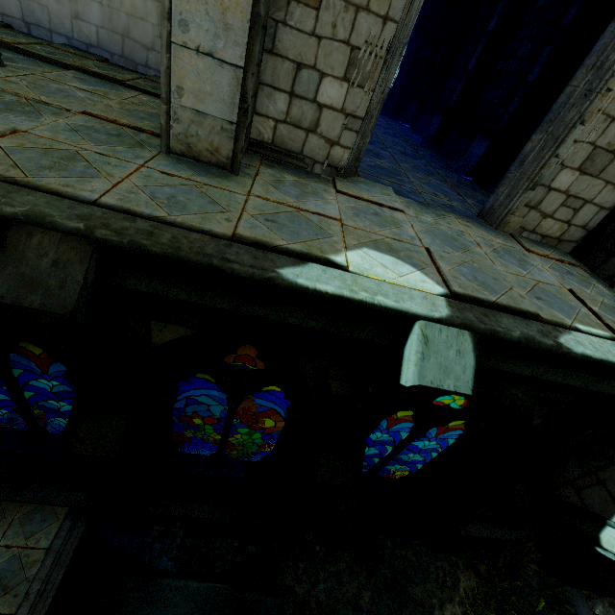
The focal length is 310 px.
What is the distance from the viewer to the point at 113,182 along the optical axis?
2.72m

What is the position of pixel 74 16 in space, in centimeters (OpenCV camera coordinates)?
(-414, -517, 546)

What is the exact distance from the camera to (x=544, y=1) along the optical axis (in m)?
7.79

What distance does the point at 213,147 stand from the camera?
3.48 meters

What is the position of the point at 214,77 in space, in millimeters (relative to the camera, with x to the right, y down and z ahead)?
(-924, -2294, 3064)

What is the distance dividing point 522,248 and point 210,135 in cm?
484

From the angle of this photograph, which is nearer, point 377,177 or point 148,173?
point 148,173

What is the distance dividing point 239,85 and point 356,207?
1.88 metres

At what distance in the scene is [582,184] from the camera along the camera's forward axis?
15.6 feet

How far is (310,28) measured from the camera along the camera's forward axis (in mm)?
3605

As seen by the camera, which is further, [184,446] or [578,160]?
[184,446]

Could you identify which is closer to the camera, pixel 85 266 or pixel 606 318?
pixel 85 266

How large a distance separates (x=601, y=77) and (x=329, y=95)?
352 cm

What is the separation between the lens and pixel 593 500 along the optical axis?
14.7ft

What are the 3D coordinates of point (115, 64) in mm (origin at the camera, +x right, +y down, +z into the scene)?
(-3607, -4565, 5785)

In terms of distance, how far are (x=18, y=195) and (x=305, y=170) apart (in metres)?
3.44

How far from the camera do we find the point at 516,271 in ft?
13.3

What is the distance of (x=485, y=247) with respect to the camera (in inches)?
174

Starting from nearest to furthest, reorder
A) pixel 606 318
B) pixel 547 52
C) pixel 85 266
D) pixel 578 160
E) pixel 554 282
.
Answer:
pixel 85 266
pixel 606 318
pixel 554 282
pixel 578 160
pixel 547 52

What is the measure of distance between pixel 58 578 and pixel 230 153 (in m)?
7.32

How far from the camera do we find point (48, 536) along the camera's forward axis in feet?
17.7

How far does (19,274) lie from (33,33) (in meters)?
6.64

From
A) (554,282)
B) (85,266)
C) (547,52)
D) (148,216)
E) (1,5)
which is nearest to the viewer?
(85,266)
